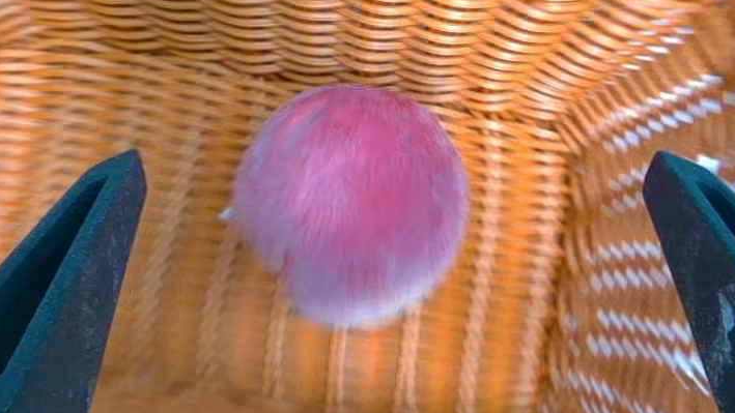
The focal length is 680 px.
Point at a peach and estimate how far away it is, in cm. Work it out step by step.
Position in the image: (351, 204)
Edge pixels: (282, 106), (428, 293)
Size in pixels = √((428 - 282)² + (293 - 106)²) = 237 px
Physical size ≈ 7.1 cm
Distance = focal length × physical size / size in pixels = 680 × 7.1 / 237 = 20.4 cm
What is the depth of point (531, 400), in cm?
25.3
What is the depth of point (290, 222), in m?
0.191
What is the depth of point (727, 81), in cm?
19.7
